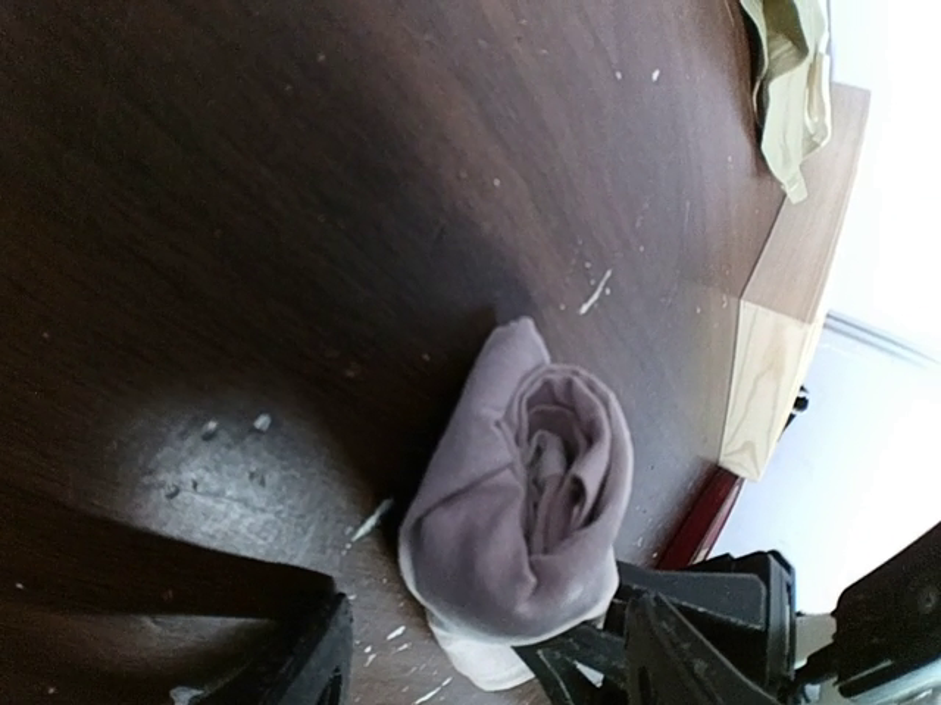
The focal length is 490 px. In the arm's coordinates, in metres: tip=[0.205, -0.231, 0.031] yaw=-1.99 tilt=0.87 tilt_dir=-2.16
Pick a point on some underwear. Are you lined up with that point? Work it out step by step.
Underwear: at (516, 494)
Spot straight below the gripper: (407, 555)
Offset right in the picture ≈ 0.010 m
Offset up in the picture ≈ 0.029 m
Picture right, in the arm's axes = (cos(yaw), sin(yaw)) = (cos(-1.99), sin(-1.99)) = (-0.407, -0.913)
Picture up, in the arm's axes = (-sin(yaw), cos(yaw)) = (0.913, -0.407)
Move = offset right × picture right + offset up × picture up = 0.010 × (-0.407, -0.913) + 0.029 × (0.913, -0.407) = (0.022, -0.021) m
New position = tip + move = (0.205, -0.231) + (0.022, -0.021) = (0.227, -0.252) m
Length of the move = √(0.022² + (-0.021)²) = 0.030 m
Lined up (within 0.02 m)? 0.030 ≥ 0.02, so no
